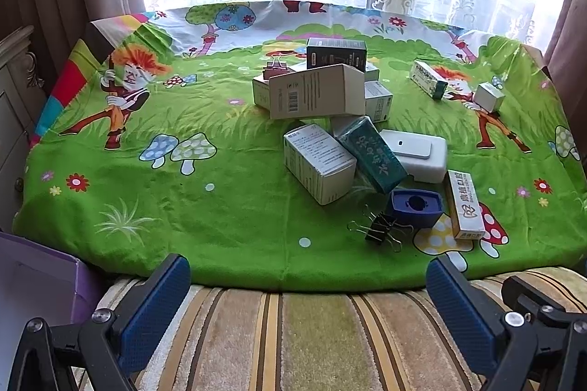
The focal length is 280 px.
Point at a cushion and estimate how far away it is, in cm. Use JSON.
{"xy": [313, 353], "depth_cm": 13.6}
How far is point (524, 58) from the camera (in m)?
0.39
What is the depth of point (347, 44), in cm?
36.3
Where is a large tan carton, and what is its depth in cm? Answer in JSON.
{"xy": [316, 91], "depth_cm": 28.1}
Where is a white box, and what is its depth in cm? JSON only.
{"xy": [320, 163], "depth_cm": 24.9}
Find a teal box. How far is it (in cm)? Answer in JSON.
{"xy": [373, 154], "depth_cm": 25.2}
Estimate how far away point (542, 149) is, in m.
0.34
